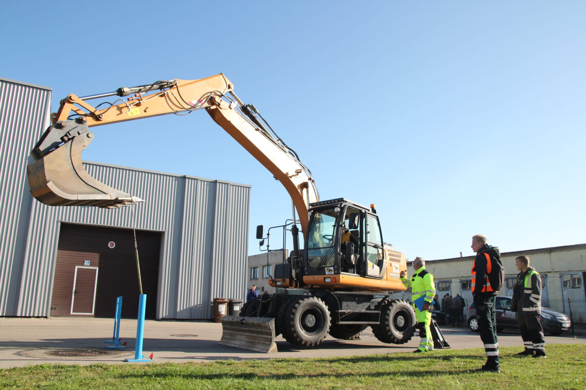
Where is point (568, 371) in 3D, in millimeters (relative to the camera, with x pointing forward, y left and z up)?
(5965, -3671, -2354)

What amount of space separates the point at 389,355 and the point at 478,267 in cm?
229

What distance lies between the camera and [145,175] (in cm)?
1941

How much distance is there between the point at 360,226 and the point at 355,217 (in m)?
0.29

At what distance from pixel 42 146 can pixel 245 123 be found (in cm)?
500

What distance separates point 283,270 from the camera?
35.1 feet

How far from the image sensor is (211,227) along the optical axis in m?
20.7

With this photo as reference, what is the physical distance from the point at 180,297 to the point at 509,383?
16.3m

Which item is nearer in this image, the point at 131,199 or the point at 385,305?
the point at 131,199

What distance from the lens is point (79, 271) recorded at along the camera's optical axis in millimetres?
18469

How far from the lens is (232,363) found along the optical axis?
650 centimetres

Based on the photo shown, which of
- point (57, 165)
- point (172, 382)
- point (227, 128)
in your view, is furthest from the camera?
point (227, 128)

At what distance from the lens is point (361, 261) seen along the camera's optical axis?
10.3 meters

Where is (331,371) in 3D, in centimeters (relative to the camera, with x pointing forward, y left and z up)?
(588, -50, -233)

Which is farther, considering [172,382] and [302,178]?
[302,178]

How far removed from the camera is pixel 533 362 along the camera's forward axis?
6.80 metres

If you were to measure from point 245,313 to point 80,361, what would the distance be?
428 centimetres

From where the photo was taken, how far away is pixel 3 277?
16172 mm

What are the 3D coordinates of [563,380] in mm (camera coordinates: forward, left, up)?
(5301, -3204, -2193)

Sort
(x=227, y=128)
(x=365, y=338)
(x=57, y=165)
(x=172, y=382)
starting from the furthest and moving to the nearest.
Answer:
(x=365, y=338) > (x=227, y=128) > (x=57, y=165) > (x=172, y=382)

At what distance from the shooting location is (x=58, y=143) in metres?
6.44

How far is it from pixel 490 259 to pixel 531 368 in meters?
1.55

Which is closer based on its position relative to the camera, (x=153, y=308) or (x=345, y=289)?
(x=345, y=289)
